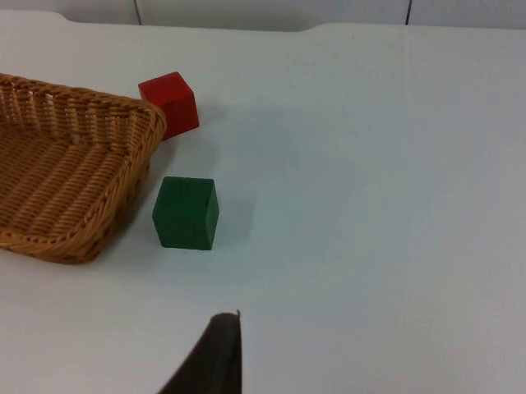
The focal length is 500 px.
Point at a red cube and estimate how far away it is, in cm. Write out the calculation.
Position in the image: (168, 103)
Opposite edges: (160, 76), (182, 133)
Size in pixels = √((182 - 160)² + (133 - 76)²) = 61 px
Real size ≈ 6.7 cm
Depth = focal length × real size / size in pixels = 500 × 6.7 / 61 = 54.9 cm
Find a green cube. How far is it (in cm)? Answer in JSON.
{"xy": [186, 213], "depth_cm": 44.4}
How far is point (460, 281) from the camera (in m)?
0.442
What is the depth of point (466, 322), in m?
0.417
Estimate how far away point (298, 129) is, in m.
0.582
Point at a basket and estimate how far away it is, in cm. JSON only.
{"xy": [123, 124], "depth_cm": 53.2}
